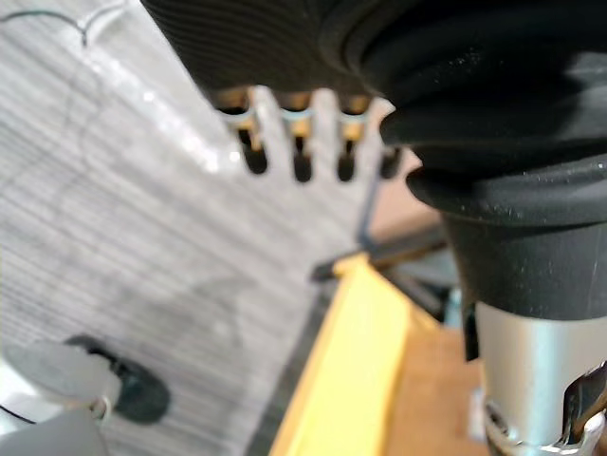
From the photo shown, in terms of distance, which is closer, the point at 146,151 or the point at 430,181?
the point at 430,181

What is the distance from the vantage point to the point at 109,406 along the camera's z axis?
10.42 inches

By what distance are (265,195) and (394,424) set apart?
546mm

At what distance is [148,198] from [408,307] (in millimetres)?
562

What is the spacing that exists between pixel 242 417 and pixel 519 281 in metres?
0.64

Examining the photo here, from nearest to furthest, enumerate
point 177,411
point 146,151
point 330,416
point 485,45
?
point 485,45
point 330,416
point 177,411
point 146,151

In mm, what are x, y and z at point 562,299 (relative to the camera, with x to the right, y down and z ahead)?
(52, 13, 59)

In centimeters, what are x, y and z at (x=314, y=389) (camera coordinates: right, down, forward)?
(0.3, 23.4, 44.0)

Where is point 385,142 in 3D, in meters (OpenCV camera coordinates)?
(0.020, -0.025, 0.077)

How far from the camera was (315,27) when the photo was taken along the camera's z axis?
6.6 centimetres

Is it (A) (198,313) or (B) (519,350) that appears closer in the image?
(B) (519,350)

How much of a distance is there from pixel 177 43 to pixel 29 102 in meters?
0.64

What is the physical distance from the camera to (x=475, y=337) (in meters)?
0.08

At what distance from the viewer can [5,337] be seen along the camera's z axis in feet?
1.37

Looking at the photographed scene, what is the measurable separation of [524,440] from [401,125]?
8.3cm

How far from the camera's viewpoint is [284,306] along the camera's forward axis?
672 millimetres

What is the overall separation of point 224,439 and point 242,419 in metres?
0.04

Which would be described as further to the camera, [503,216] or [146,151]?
[146,151]

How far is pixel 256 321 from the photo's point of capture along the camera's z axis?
24.70 inches

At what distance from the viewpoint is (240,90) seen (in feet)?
0.33

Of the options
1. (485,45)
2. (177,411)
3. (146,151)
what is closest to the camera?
(485,45)

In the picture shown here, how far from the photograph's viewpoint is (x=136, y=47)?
2.087 ft

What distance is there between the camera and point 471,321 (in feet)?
0.26
